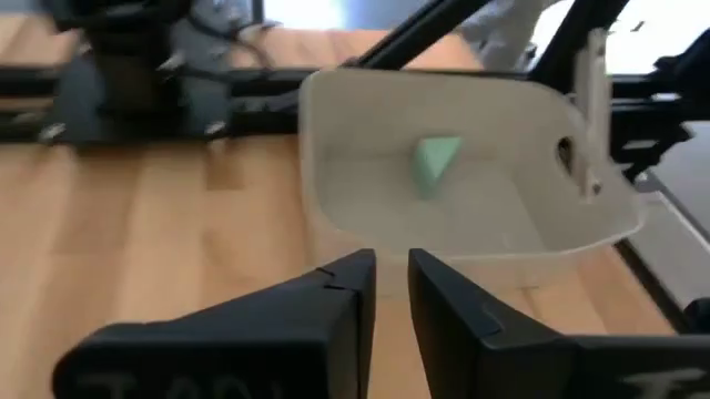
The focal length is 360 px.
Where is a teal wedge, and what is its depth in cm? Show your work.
Pixel: (436, 161)
Opposite edges: (416, 183), (444, 136)
Apparent size = √((444 - 416)² + (183 - 136)²) = 55 px
Actual size ≈ 4.4 cm
Distance from the camera = focal length · actual size / apparent size = 360 · 4.4 / 55 = 28.8 cm
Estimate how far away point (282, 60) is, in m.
0.39
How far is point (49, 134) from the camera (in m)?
0.25
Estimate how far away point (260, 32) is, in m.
0.42
